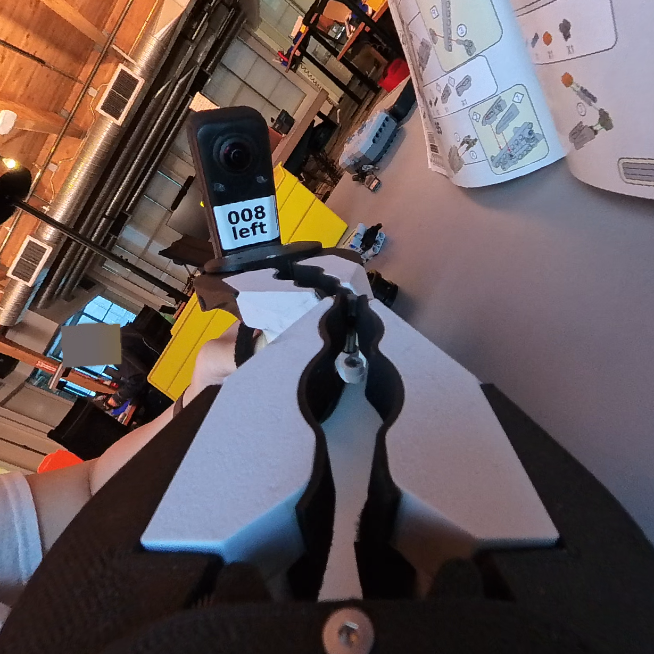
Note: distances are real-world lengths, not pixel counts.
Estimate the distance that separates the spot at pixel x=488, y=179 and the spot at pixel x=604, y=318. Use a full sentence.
The segment joining the spot at pixel x=488, y=179 and the spot at pixel x=604, y=318 has a length of 125 millimeters.
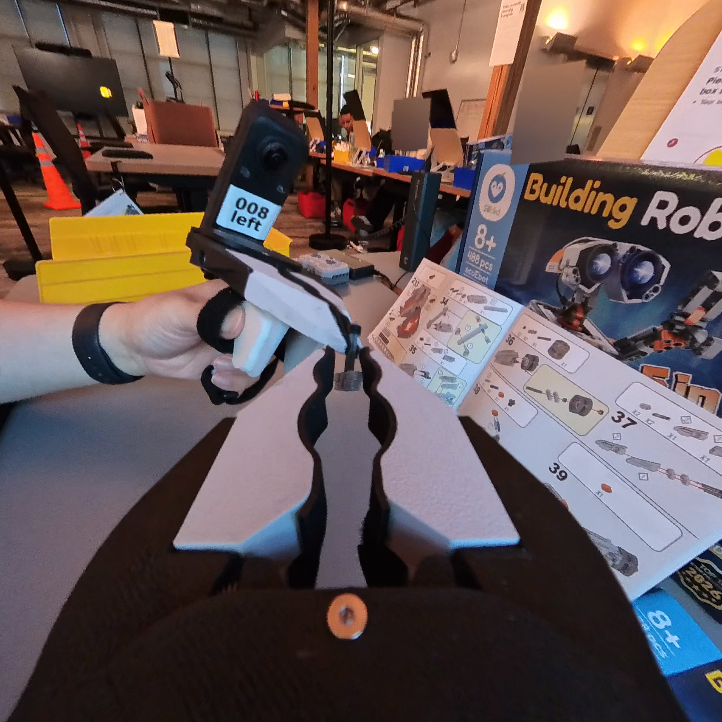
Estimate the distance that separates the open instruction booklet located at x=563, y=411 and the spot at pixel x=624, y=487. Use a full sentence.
The segment joining the open instruction booklet located at x=563, y=411 and the spot at pixel x=624, y=487 has a length of 57 millimeters.
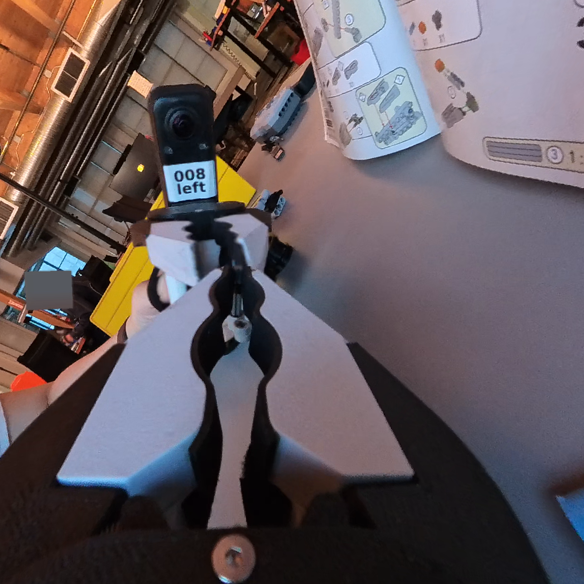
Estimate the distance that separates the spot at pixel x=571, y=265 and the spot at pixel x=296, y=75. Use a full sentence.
The segment joining the spot at pixel x=571, y=265 and the spot at pixel x=296, y=75 has a length of 564 millimeters.
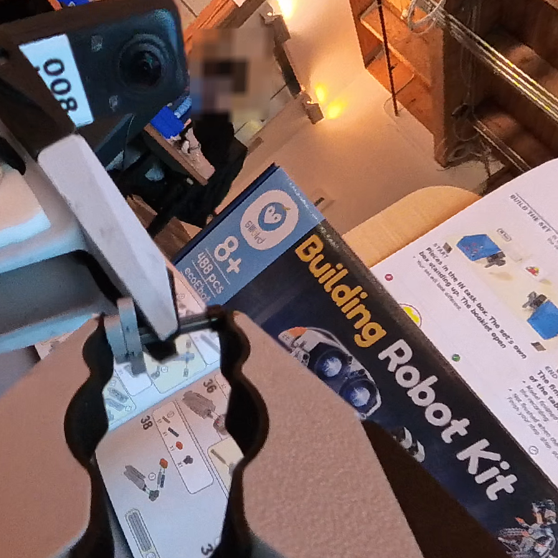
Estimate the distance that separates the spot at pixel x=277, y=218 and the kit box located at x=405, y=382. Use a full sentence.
The segment joining the spot at pixel x=277, y=218 and the kit box located at x=405, y=382 has a length of 150 millimeters.
